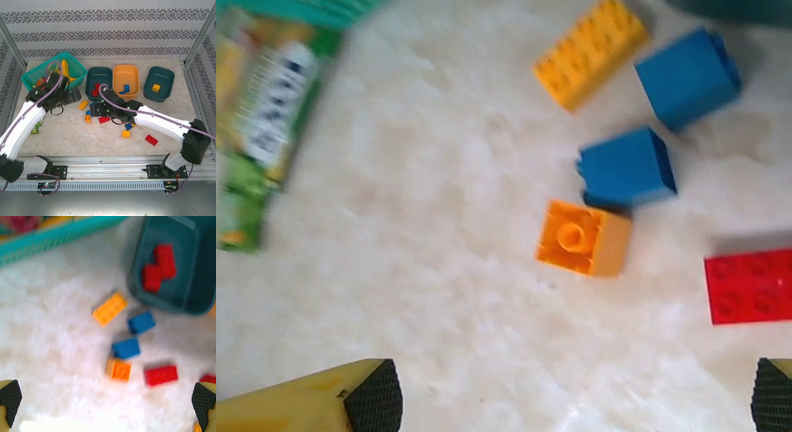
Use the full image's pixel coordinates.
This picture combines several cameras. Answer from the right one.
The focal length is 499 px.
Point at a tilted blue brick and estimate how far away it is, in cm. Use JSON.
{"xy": [688, 77], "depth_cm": 23.8}
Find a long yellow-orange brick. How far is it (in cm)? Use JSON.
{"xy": [591, 49], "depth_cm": 27.7}
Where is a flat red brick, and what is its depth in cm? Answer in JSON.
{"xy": [785, 281], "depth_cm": 21.7}
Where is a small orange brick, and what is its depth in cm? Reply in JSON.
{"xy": [584, 237], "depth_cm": 23.8}
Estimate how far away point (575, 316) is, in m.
0.28
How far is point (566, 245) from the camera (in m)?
0.24
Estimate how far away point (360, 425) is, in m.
0.08
